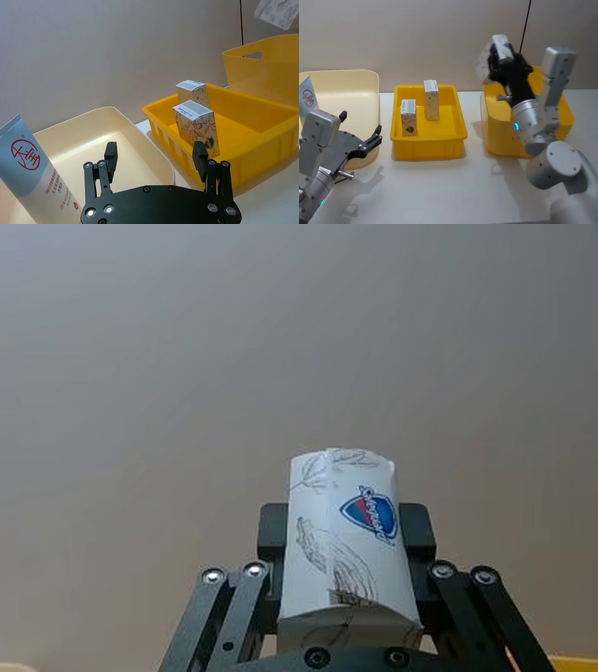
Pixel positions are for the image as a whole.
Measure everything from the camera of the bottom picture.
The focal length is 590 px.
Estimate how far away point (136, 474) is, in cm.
46.1
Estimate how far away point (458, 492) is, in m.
0.417
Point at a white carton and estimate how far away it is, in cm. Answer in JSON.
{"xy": [344, 552], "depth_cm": 14.9}
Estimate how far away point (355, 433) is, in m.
0.426
